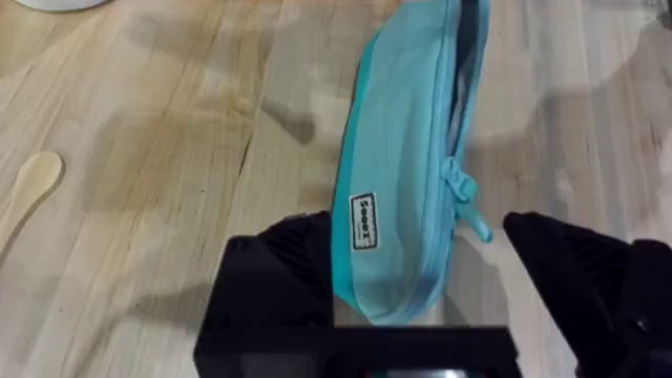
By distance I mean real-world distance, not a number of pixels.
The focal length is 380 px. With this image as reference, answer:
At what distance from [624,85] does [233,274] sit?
38.7 centimetres

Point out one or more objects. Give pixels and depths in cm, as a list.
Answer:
- small white label (361, 219): 22.3 cm
- bag (414, 158): 20.1 cm

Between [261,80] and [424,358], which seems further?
[261,80]

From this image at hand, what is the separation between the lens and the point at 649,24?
379 millimetres

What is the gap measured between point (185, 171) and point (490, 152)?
23.5cm

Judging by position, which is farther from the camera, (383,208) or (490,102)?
(490,102)

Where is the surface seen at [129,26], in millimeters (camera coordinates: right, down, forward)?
(-165, -134, 309)

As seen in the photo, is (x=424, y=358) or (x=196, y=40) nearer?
(x=424, y=358)

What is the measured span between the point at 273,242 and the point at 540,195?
23.3 centimetres

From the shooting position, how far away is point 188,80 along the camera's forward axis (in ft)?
0.979

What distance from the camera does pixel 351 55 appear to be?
32.4 cm

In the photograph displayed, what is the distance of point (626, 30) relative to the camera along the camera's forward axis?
37.1 cm

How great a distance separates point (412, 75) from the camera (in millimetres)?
224

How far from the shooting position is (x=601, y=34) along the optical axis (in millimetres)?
366

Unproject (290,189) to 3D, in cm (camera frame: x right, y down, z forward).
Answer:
(-3.1, -0.2, 27.6)

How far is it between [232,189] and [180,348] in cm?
10.6

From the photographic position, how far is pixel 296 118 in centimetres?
29.7

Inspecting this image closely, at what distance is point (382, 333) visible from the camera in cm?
10.6
